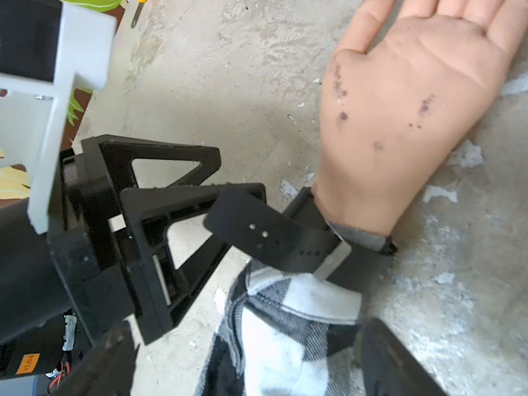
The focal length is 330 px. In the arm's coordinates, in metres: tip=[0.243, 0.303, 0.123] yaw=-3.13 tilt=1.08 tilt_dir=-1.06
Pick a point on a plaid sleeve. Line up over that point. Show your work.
Plaid sleeve: pixel (274, 386)
Spot straight below the gripper: (391, 326)
Gap right in the picture ~ -0.037 m
Gap up in the picture ~ -0.023 m
Picture right, in the arm's axes = (cos(yaw), sin(yaw)) = (cos(-3.13), sin(-3.13)) = (-1.000, -0.012)
Picture up, in the arm's axes = (-sin(yaw), cos(yaw)) = (0.012, -1.000)
Move = gap right * picture right + gap up * picture up = -0.037 * (-1.000, -0.012) + (-0.023) * (0.012, -1.000) = (0.037, 0.023) m
Target = tip + move = (0.243, 0.303) + (0.037, 0.023) = (0.280, 0.326) m
Distance to move = sqrt(0.037**2 + 0.023**2) = 0.044 m
Lined up to begin with (within 0.02 m)? 0.044 >= 0.02, so no
